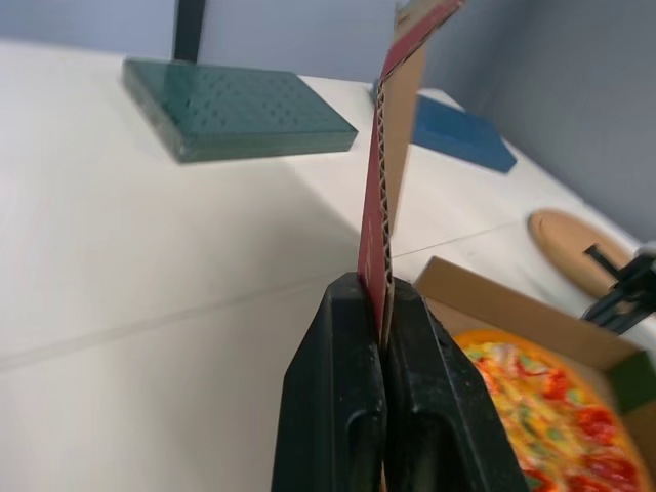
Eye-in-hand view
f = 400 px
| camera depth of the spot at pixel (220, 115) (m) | 0.43 |
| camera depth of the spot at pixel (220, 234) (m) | 0.34 |
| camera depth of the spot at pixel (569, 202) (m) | 0.72 |
